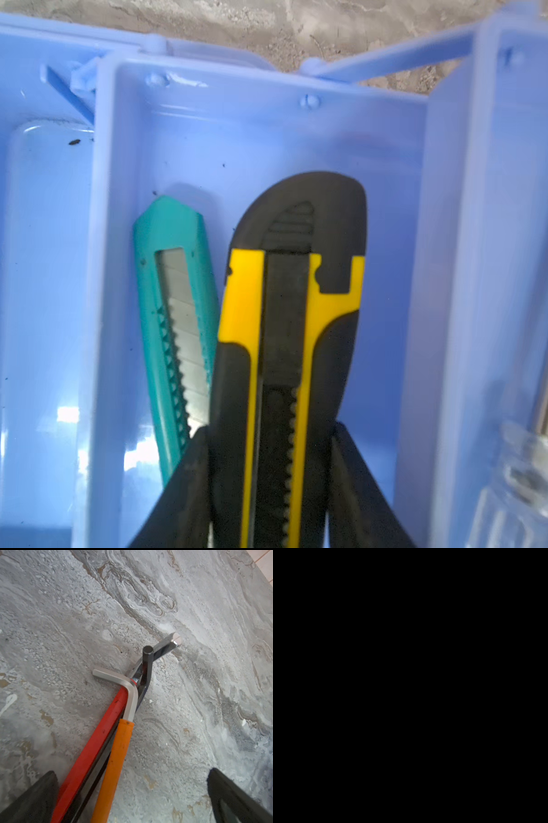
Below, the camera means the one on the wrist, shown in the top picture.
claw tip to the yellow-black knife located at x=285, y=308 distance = 4 centimetres
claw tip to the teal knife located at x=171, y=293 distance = 5 centimetres
